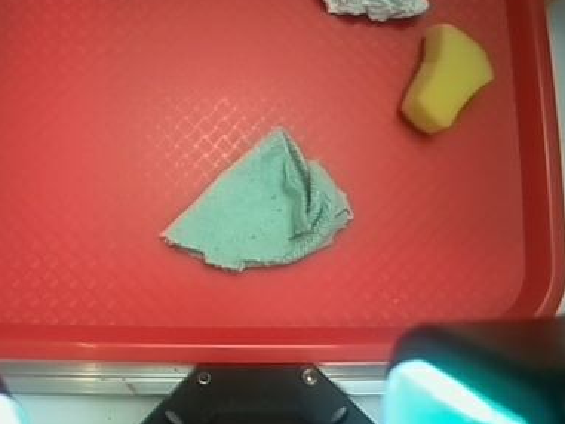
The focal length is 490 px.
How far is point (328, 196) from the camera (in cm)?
27.9
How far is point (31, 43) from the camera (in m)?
0.308
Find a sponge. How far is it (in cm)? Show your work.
Location: (445, 79)
Edge pixels: (404, 116), (473, 39)
Size in pixels = sqrt((473 - 404)**2 + (116 - 39)**2) = 103 px
Actual size ~ 6.1 cm
Distance = focal length * actual size / size in pixels = 490 * 6.1 / 103 = 29.0 cm
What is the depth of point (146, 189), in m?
0.300
